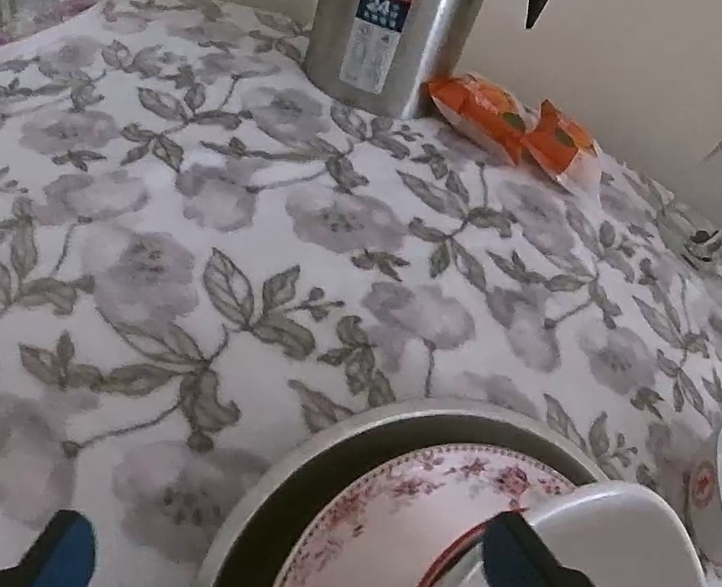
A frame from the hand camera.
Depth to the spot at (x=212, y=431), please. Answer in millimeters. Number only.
224
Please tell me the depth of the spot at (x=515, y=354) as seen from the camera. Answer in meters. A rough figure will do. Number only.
0.30
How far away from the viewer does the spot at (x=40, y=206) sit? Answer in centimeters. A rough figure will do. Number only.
27
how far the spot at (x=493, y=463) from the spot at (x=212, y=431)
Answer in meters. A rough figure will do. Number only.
0.13
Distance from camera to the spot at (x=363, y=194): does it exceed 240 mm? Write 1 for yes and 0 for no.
1
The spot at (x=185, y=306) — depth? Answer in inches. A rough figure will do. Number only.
10
